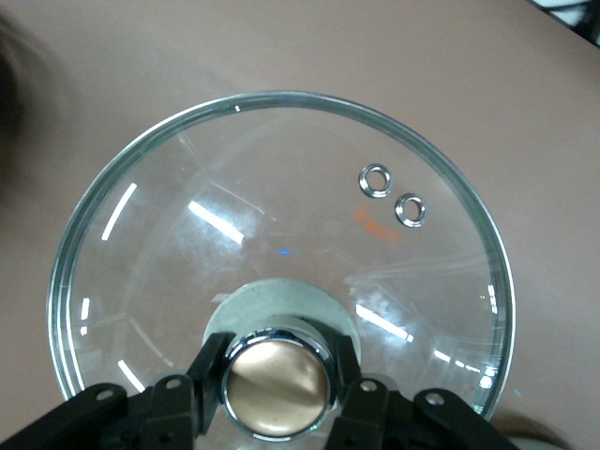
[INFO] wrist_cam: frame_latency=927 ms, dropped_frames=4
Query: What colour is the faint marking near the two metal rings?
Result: Orange-red
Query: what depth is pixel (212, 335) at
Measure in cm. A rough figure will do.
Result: The depth is 16 centimeters.
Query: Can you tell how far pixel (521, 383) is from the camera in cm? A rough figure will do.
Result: About 45 centimeters from the camera.
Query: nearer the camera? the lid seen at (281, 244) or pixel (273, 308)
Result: Pixel (273, 308) sits closer.
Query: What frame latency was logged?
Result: The logged frame latency was 927 ms.
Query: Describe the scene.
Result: A round, clear glass lid with a gold-toned knob and two small metal-rimmed holes sits over a plain beige surface. Black gripper parts reach in from the bottom on both sides of the knob. Bright streaks of light reflect off the glass.
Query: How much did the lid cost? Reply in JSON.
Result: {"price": null, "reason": "The price can't be told from the photo."}
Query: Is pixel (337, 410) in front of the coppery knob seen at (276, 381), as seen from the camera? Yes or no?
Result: No.
